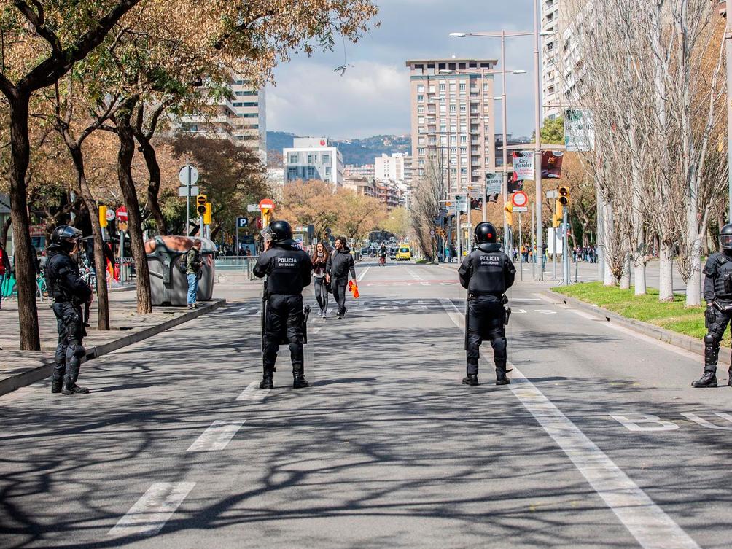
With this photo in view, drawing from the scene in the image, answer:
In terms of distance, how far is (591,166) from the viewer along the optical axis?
2836 cm

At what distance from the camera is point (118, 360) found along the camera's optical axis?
14.9 metres

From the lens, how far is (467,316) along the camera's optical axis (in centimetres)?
1131

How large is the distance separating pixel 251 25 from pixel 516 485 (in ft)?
50.2

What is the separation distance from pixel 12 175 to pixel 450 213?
64.2 meters

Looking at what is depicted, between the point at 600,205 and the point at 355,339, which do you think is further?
the point at 600,205

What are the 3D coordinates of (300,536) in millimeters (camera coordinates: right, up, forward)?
(-334, -1332, 5205)

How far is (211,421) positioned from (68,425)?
1.28 metres

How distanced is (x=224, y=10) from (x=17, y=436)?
11784 millimetres

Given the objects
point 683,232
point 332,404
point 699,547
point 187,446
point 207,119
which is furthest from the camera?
point 207,119

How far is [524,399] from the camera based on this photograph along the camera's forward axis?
395 inches

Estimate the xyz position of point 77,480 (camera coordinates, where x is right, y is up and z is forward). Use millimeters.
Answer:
(-1882, -1343, 6730)

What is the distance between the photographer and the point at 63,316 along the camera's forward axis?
447 inches

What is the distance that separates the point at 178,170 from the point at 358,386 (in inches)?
1897

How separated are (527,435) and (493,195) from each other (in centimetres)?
4271

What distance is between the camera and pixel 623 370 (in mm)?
12670

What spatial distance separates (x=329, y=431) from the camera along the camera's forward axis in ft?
27.4

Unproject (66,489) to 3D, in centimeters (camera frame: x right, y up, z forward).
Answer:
(-187, -134, 644)

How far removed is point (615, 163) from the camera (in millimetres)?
24599

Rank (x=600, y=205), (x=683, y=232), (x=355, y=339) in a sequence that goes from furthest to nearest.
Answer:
(x=600, y=205)
(x=683, y=232)
(x=355, y=339)

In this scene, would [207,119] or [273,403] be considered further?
[207,119]

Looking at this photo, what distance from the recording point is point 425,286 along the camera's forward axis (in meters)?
39.9
